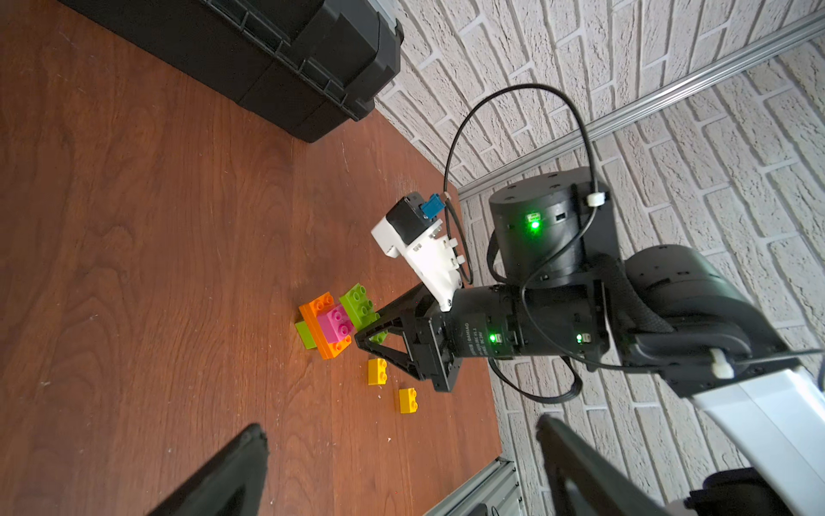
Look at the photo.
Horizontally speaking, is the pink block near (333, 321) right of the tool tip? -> No
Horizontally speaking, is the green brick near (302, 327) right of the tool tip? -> No
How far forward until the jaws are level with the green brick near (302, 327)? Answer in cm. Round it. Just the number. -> 21
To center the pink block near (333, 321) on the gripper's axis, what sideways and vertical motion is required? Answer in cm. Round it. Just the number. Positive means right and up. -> (-8, -11)
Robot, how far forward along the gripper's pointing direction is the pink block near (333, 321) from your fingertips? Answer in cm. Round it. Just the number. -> 19
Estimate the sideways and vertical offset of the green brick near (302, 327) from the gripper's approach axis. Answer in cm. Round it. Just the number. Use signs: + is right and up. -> (-12, -12)
